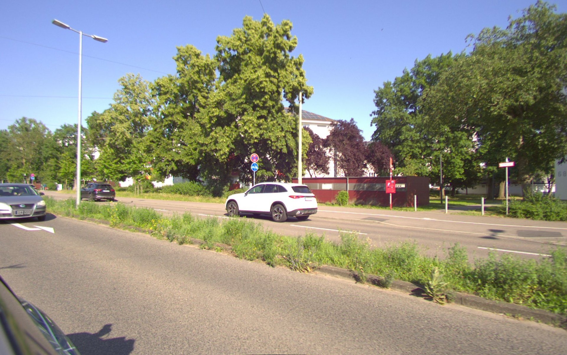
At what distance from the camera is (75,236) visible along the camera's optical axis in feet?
26.9

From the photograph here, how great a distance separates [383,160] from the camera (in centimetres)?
3722

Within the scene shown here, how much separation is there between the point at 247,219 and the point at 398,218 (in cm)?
697

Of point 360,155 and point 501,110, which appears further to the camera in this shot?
point 360,155

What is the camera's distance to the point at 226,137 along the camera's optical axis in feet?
83.0

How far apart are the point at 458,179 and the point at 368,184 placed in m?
38.5

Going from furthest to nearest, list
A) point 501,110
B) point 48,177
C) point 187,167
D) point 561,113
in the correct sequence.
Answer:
point 48,177
point 187,167
point 561,113
point 501,110

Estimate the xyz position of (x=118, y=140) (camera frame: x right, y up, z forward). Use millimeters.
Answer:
(-24586, 5441, 45175)

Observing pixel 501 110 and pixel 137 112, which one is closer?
pixel 501 110

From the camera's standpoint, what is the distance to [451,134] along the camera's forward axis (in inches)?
1728

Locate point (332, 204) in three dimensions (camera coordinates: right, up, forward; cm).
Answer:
(221, -114, 1229)

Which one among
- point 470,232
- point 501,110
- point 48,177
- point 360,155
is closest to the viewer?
point 470,232

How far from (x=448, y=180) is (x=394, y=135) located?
1232 cm

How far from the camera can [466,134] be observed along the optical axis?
42.5 meters

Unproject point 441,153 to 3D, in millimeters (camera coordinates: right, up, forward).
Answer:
(24215, 3273, 44022)

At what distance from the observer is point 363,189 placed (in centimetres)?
2329

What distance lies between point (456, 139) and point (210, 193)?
3742cm

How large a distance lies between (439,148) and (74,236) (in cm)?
4954

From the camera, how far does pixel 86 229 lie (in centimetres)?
949

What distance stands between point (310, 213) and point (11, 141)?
302 ft

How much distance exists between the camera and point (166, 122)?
34032 millimetres

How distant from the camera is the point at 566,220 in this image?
12.4 m

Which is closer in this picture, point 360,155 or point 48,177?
point 360,155
